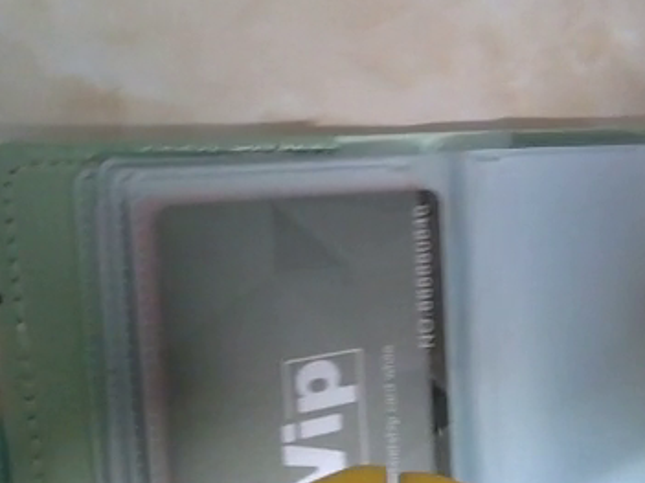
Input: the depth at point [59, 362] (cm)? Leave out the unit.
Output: 11.3
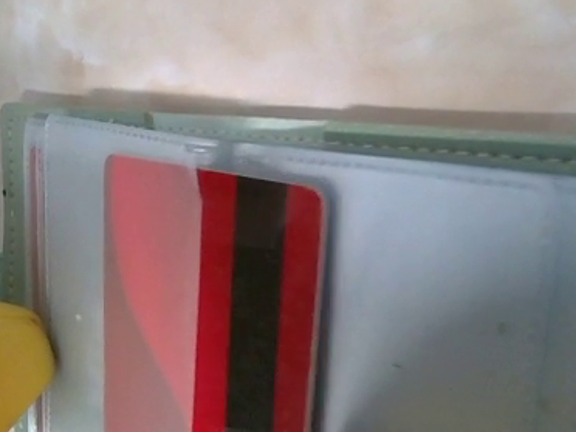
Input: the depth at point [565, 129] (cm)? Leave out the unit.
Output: 7.5
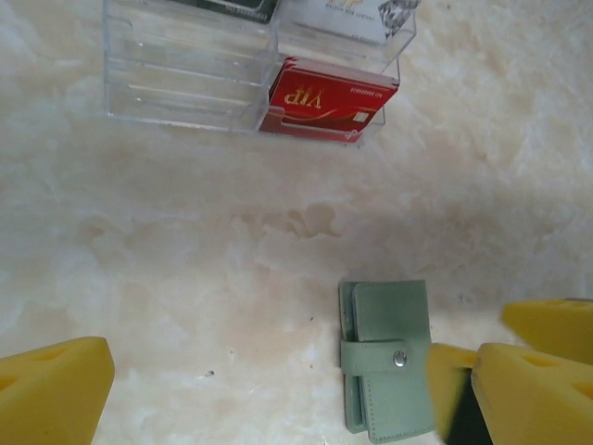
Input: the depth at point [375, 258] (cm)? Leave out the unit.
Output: 29.2
